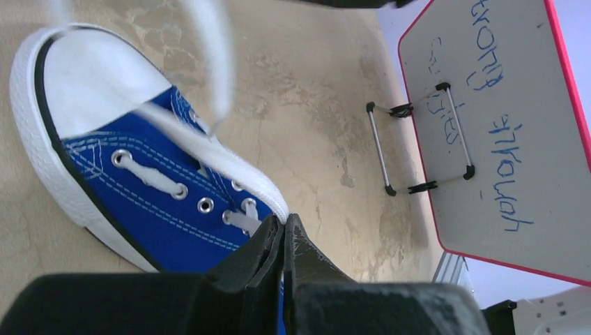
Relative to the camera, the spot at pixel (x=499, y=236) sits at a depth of 390 mm.
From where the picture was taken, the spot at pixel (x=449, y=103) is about 467 mm away.
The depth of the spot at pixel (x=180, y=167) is 171 mm.
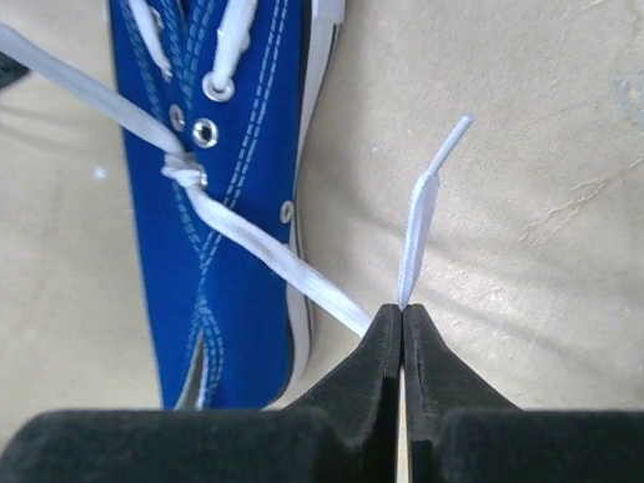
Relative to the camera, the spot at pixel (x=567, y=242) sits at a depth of 203 mm.
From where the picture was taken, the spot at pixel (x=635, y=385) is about 208 mm away.
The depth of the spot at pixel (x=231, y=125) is 188 mm.
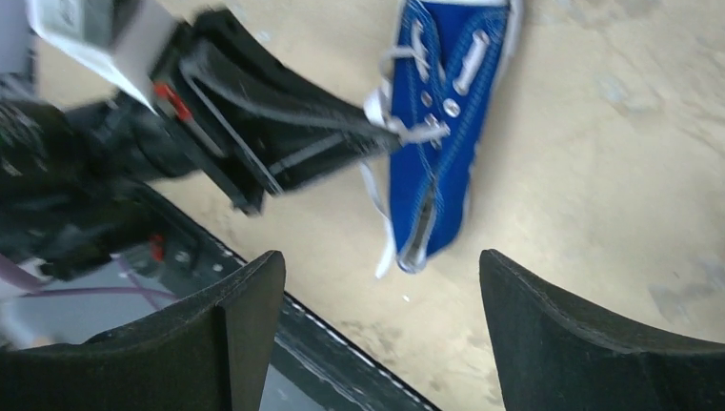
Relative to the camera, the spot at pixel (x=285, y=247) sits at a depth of 477 mm.
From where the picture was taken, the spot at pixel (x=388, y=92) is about 359 mm away.
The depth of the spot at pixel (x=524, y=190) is 337 mm.
